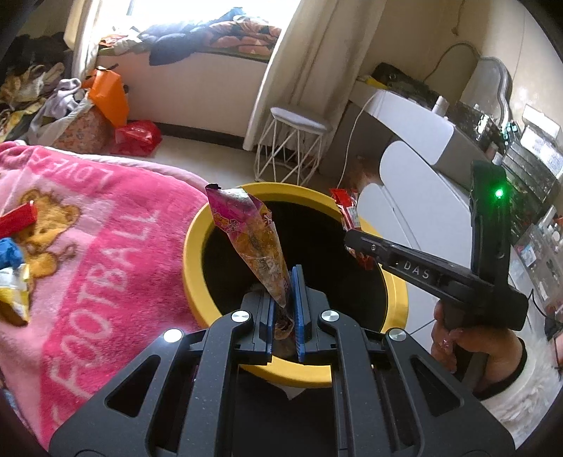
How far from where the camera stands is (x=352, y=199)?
232mm

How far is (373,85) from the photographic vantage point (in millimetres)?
922

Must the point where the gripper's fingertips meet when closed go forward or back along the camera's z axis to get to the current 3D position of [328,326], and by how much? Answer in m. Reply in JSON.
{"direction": "back", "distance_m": 0.058}

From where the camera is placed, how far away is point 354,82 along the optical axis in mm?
1044

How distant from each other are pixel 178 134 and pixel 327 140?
1.039m

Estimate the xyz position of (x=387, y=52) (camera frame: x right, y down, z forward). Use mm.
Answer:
(662, -1065, 906)

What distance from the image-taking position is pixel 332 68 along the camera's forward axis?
3.233 feet

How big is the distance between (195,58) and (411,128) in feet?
4.122

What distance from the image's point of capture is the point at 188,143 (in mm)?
1336

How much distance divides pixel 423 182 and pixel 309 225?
408 mm

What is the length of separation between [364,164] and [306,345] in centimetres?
122.0

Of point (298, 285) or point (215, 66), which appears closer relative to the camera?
point (298, 285)

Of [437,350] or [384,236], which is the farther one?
[384,236]

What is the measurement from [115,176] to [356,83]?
129.7 cm

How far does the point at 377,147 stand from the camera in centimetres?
130.5

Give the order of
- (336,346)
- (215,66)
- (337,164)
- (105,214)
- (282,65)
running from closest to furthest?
(336,346) → (105,214) → (282,65) → (215,66) → (337,164)

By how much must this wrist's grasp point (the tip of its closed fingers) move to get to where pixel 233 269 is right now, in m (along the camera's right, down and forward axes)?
(-0.061, 0.024, 0.139)

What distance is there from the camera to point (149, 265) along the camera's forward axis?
0.189 metres

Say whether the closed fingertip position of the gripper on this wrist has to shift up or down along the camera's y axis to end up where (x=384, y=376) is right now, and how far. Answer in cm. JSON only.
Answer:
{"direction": "down", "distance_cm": 1.8}

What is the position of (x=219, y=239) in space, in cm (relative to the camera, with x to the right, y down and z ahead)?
(-7.2, 1.8, 24.4)

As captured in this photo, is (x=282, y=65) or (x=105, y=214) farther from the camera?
(x=282, y=65)

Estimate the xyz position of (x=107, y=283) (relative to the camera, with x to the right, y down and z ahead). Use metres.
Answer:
(-0.169, 0.058, 0.154)

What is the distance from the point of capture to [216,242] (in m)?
0.238

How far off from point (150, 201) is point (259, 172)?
104.6cm

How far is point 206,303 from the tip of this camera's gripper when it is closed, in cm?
7.0

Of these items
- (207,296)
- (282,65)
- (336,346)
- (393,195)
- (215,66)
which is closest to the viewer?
(336,346)

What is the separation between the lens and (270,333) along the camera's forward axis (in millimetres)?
74
